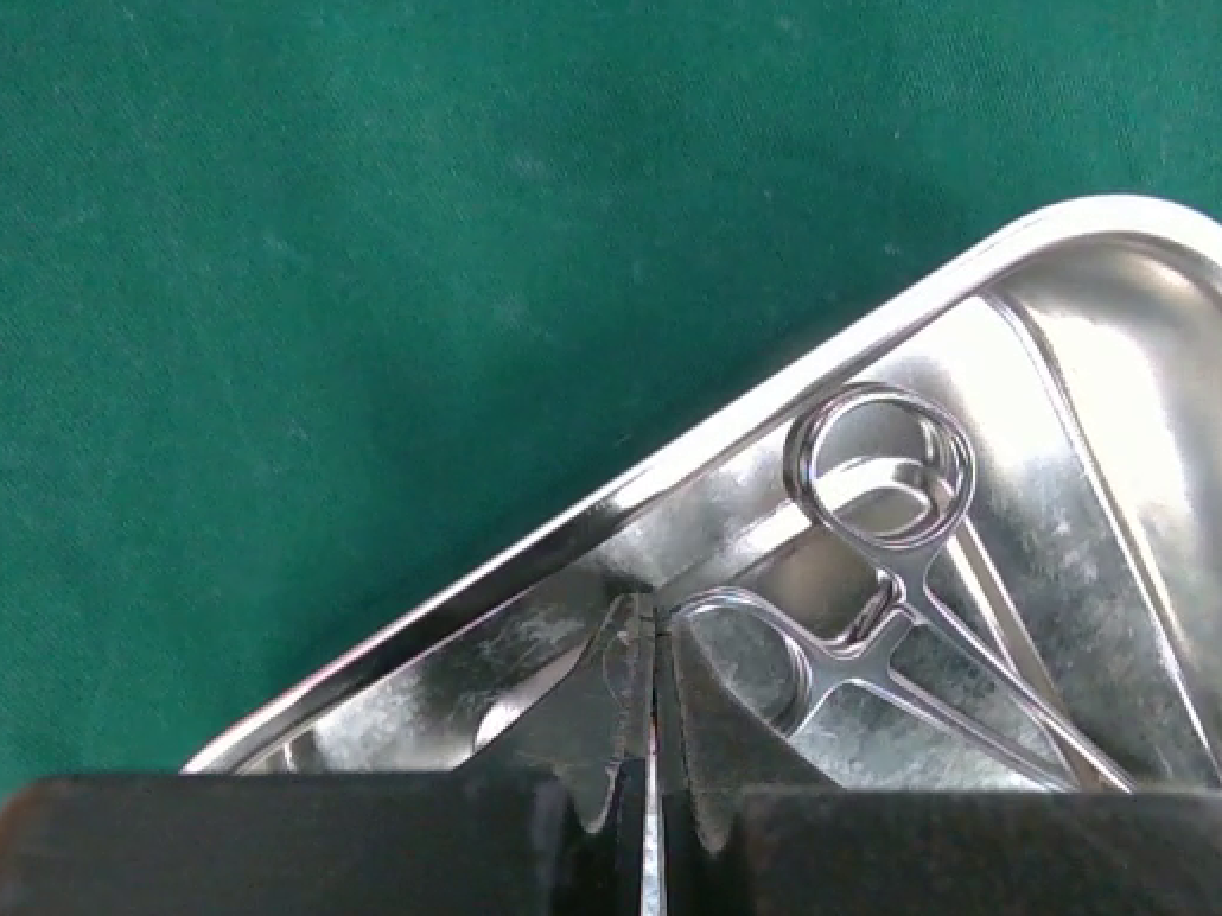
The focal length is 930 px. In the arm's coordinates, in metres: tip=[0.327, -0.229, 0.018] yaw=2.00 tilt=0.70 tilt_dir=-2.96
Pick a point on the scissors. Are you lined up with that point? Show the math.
Scissors: at (898, 554)
Where the gripper would land, going straight down: (651, 629)
Error right in the picture ≈ 0.042 m
Error up in the picture ≈ 0.012 m
Picture right, in the arm's axes = (cos(yaw), sin(yaw)) = (cos(2.00), sin(2.00)) = (-0.416, 0.909)
Picture up, in the arm's axes = (-sin(yaw), cos(yaw)) = (-0.909, -0.416)
Move = error right × picture right + error up × picture up = 0.042 × (-0.416, 0.909) + 0.012 × (-0.909, -0.416) = (-0.028, 0.033) m
New position = tip + move = (0.327, -0.229) + (-0.028, 0.033) = (0.299, -0.196) m
Distance to move = √((-0.028)² + 0.033²) = 0.043 m
Lined up (within 0.02 m)? 0.043 ≥ 0.02, so no
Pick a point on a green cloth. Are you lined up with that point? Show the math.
Green cloth: at (307, 257)
Where the gripper would land, going straight down: (651, 629)
Error right in the picture ≈ -0.050 m
Error up in the picture ≈ 0.057 m
Picture right, in the arm's axes = (cos(yaw), sin(yaw)) = (cos(2.00), sin(2.00)) = (-0.416, 0.909)
Picture up, in the arm's axes = (-sin(yaw), cos(yaw)) = (-0.909, -0.416)
Move = error right × picture right + error up × picture up = -0.050 × (-0.416, 0.909) + 0.057 × (-0.909, -0.416) = (-0.031, -0.069) m
New position = tip + move = (0.327, -0.229) + (-0.031, -0.069) = (0.296, -0.298) m
Distance to move = √((-0.031)² + (-0.069)²) = 0.076 m
Lined up (within 0.02 m)? 0.076 ≥ 0.02, so no
